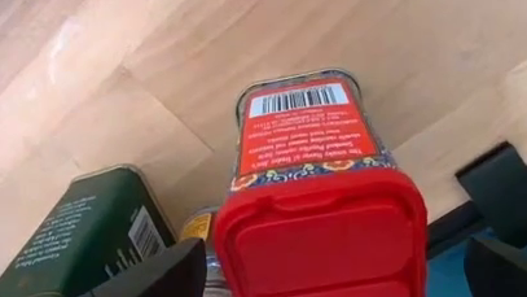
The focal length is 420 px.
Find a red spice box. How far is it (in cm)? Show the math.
Position in the image: (320, 221)
Edges: (216, 240), (425, 209)
Span in the image = √((425 − 216)² + (240 − 209)²) = 211 px
True span ≈ 4.7 cm
Distance = focal length × true span / span in the image = 420 × 4.7 / 211 = 9.4 cm
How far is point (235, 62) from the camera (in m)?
0.152
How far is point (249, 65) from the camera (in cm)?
15.2
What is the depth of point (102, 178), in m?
0.166
